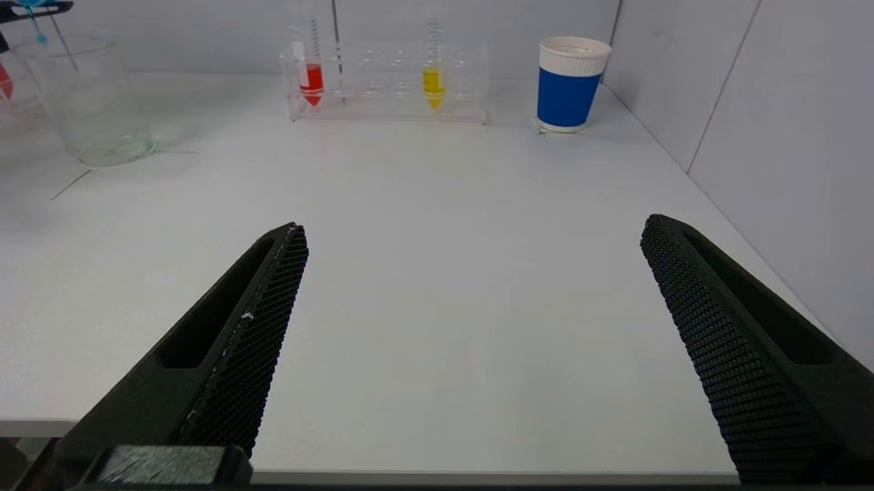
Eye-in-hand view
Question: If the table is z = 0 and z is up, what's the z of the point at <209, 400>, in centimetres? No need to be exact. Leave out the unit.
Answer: 15

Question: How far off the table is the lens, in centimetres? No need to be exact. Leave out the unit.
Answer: 21

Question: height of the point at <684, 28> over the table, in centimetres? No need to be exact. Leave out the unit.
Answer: 12

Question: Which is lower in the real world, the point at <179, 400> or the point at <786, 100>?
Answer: point at <786, 100>

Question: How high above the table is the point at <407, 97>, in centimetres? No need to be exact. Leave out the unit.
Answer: 3

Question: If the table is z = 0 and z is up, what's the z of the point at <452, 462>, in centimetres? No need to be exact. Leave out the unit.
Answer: 0

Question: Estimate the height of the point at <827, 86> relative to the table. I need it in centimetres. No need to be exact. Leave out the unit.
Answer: 12

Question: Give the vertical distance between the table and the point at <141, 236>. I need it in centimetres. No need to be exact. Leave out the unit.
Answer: 0

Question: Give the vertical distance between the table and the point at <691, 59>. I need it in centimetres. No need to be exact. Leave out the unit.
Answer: 9

